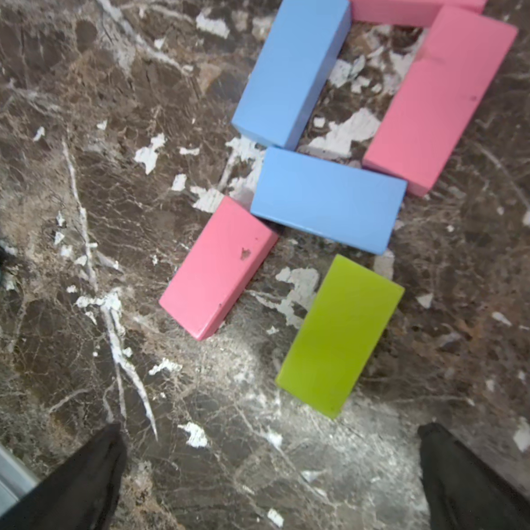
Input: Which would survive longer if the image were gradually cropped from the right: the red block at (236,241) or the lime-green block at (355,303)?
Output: the red block
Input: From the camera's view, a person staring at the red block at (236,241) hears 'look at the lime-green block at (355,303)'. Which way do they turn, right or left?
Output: right
